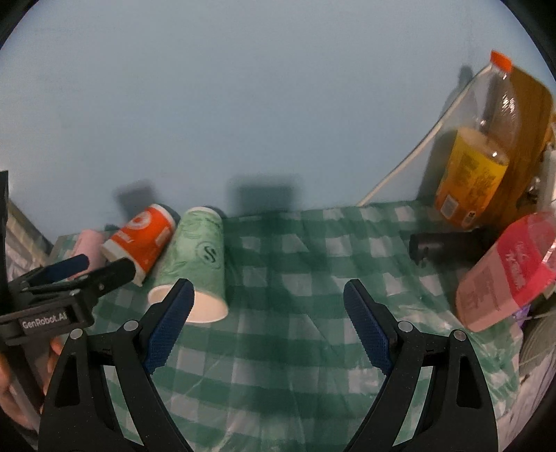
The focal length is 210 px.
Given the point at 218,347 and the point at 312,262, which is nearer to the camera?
the point at 218,347

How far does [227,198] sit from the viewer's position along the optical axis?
0.31 metres

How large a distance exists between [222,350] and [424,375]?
229 mm

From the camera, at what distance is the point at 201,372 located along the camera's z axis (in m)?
0.19

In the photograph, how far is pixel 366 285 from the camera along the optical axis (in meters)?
0.23

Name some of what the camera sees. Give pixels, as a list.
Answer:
- orange drink bottle (476, 156)
- pink bottle (507, 275)

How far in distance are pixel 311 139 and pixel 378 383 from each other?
281 mm

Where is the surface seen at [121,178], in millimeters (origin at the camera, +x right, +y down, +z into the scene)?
(-233, -75, 273)

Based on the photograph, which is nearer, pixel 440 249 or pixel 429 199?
pixel 440 249

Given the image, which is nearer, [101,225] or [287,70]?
[287,70]

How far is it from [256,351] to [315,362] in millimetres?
64

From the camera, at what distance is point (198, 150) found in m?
0.24

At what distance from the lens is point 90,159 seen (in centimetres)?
23.8

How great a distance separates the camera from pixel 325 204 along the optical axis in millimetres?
313

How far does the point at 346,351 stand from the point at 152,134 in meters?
0.34

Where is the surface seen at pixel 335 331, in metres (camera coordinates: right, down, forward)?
(0.071, 0.113, 0.201)

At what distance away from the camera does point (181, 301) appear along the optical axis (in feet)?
0.30

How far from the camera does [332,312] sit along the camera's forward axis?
0.22m
